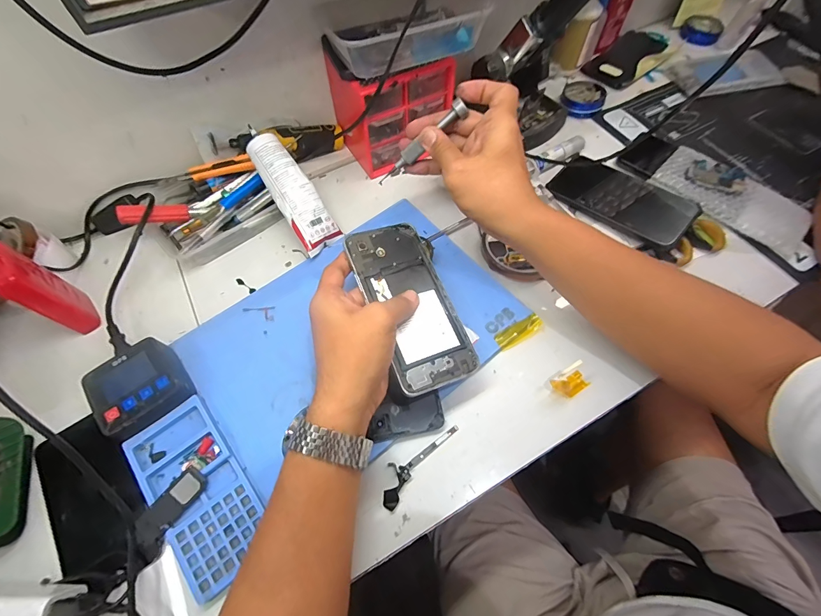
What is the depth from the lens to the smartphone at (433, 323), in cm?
34.7
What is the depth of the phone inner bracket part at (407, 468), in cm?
33.2
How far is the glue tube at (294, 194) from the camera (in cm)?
42.5
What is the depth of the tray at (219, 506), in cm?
31.2
